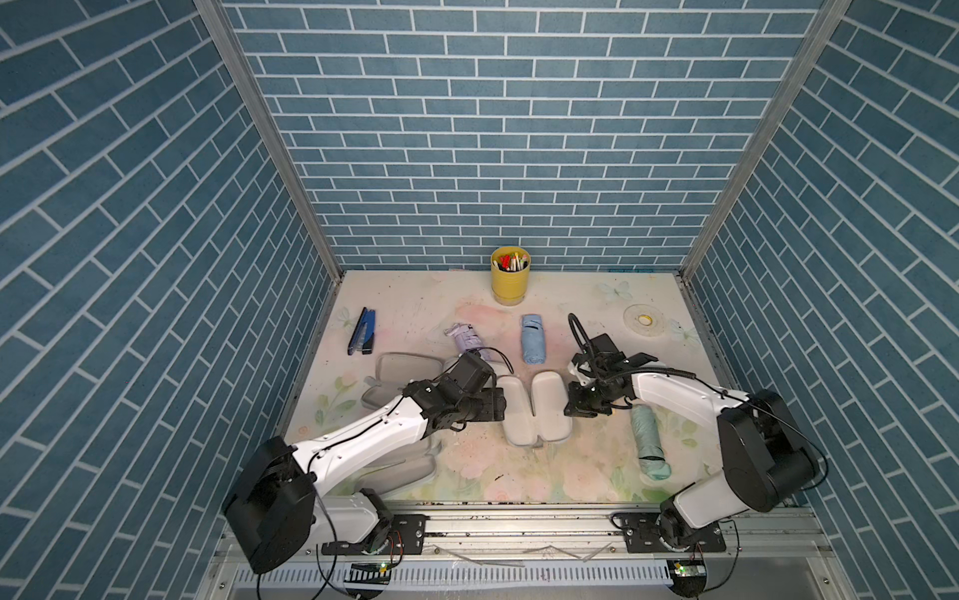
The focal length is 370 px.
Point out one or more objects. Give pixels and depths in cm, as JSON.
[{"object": "yellow pen cup", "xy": [511, 291], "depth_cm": 112.0}, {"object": "clear tape roll", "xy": [640, 319], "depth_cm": 111.6}]
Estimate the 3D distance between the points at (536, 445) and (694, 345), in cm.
57.1
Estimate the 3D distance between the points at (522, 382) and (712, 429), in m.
0.48
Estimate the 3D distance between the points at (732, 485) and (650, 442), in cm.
38.0
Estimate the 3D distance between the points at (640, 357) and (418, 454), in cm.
53.5
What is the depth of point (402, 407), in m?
0.55
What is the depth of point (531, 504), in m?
0.82
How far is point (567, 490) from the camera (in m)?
0.81
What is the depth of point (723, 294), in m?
1.08
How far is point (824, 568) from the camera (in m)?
0.72
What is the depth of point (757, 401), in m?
0.48
